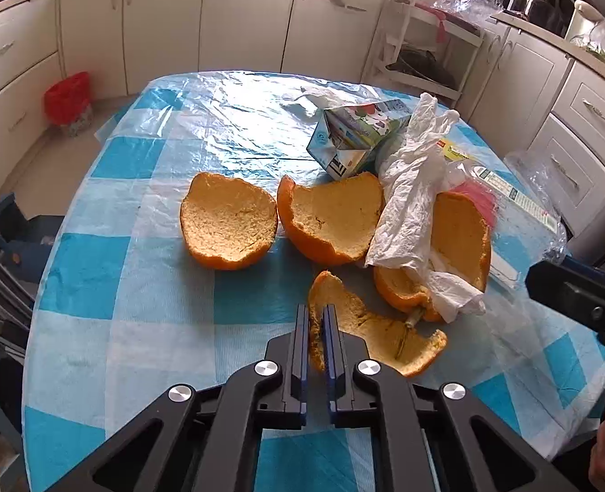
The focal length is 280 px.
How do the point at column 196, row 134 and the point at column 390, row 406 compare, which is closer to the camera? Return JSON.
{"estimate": "point at column 390, row 406"}
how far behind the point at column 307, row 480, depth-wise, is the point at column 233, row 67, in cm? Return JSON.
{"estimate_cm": 90.8}
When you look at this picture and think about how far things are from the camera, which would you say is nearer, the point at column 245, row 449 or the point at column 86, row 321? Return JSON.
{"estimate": "point at column 245, row 449"}
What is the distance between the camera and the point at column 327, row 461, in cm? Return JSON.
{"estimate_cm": 9.4}
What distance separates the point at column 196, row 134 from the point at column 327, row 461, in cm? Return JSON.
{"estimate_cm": 25.5}
